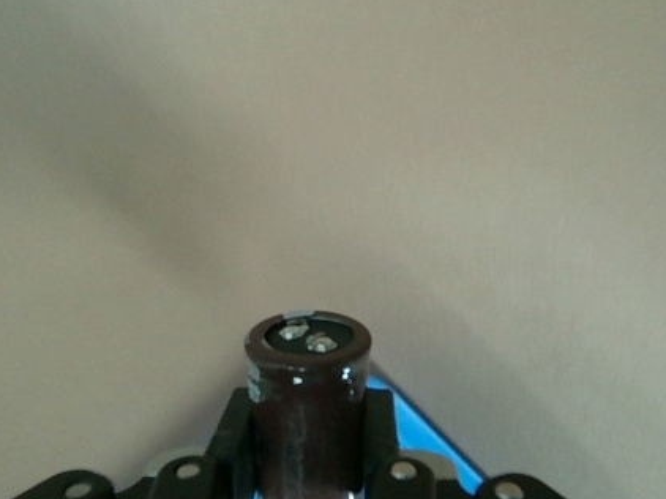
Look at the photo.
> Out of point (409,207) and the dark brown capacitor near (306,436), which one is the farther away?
point (409,207)
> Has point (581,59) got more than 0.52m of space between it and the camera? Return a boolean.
False
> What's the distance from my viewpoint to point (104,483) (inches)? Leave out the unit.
4.6
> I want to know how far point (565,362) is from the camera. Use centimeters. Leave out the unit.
30.3
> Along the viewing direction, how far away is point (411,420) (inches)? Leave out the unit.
11.0
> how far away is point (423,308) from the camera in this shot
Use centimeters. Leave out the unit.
29.3
